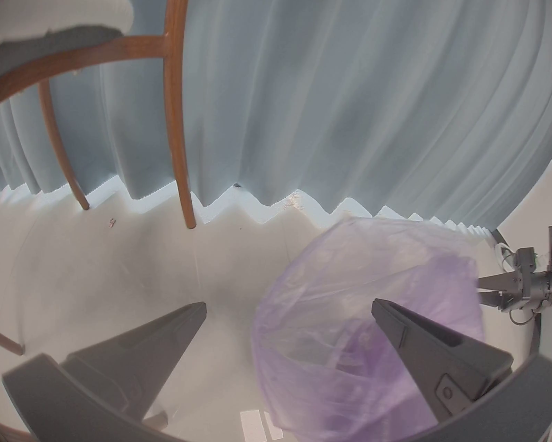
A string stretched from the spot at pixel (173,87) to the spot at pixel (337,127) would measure 39.8 centimeters.
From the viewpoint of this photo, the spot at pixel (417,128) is 40.6 centimeters away.
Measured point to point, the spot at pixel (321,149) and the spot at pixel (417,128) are 31.0 centimeters apart.
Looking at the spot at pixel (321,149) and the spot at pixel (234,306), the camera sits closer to the spot at pixel (234,306).
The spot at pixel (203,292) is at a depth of 37.1 centimeters.
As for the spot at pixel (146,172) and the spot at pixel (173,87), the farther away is the spot at pixel (146,172).
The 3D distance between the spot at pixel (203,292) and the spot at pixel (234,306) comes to 7.4 centimeters.
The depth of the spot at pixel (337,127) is 43.4 centimeters.
